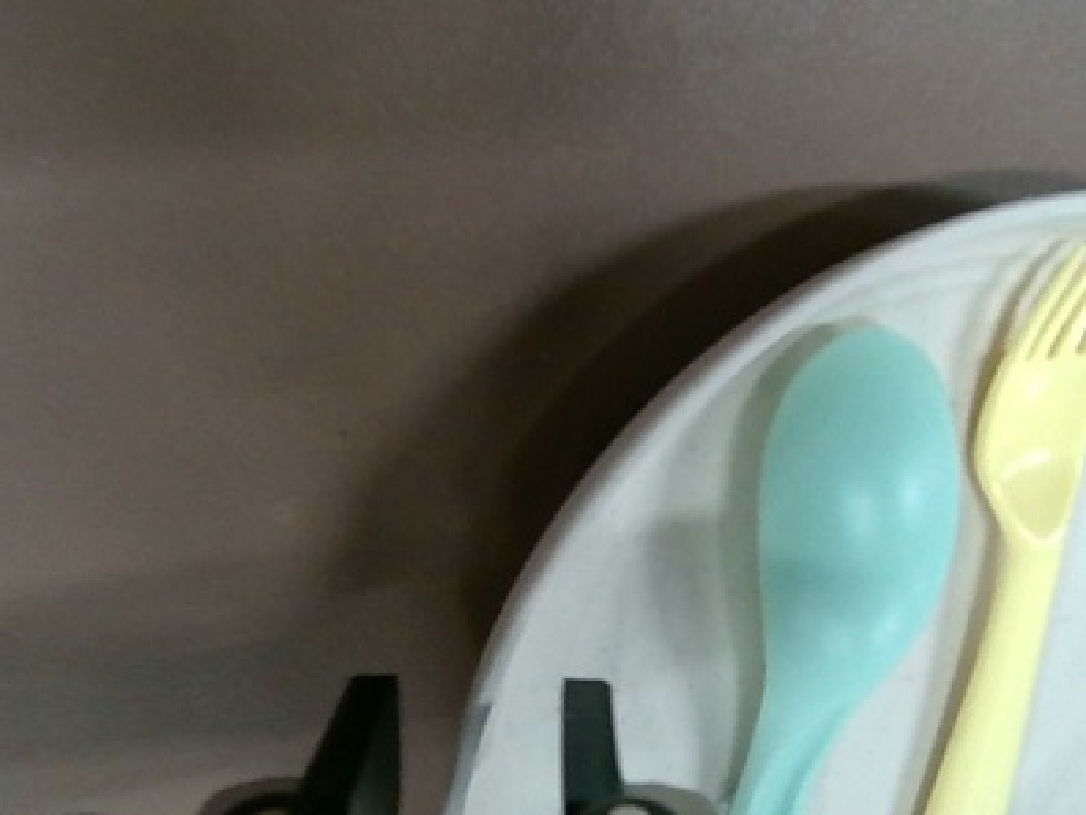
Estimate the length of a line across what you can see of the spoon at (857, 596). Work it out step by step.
Physical span ≈ 3.0 cm
Opposite edges: (762, 587), (937, 604)
Span in pixels = √((937 - 762)² + (604 - 587)²) = 176 px
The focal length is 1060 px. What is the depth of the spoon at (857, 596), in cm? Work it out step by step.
Depth = focal length · physical span / span in pixels = 1060 · 3.0 / 176 = 18.1 cm
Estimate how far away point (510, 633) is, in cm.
15.8
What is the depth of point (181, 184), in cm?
13.6
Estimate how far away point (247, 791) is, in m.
0.128
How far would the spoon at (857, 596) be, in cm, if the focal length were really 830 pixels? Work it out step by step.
Depth = focal length · physical span / span in pixels = 830 · 3.0 / 176 = 14.1 cm
